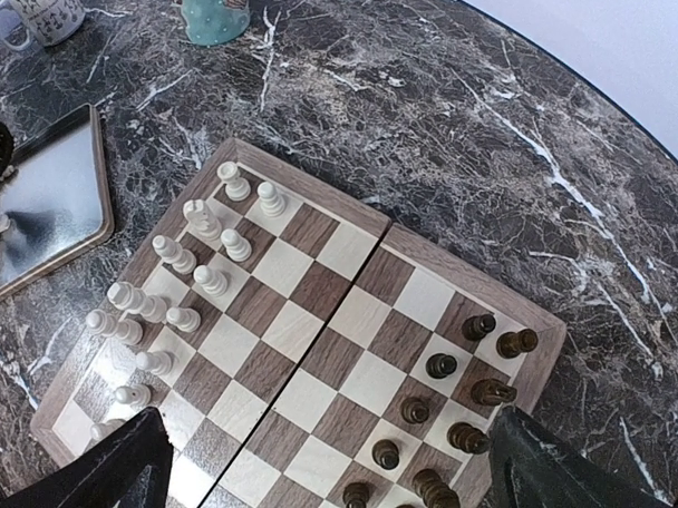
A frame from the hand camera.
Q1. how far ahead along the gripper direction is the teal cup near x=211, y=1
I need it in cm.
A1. 31.7 centimetres forward.

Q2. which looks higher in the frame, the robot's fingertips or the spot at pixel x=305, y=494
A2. The robot's fingertips are higher in the frame.

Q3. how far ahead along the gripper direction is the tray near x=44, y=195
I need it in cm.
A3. 23.6 centimetres forward.

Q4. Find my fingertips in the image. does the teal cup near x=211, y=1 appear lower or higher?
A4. In the image, the teal cup near x=211, y=1 appears higher than the fingertips.

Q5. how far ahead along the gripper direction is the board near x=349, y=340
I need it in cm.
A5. 11.6 centimetres forward.

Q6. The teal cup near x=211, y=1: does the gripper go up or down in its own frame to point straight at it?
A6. It's up.

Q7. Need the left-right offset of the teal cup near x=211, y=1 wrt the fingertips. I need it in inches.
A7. 4.6 inches to the left or so.

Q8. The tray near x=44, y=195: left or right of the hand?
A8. left

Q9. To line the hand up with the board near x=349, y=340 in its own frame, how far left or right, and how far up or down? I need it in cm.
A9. It's 1.2 centimetres to the right and 6.4 centimetres down.

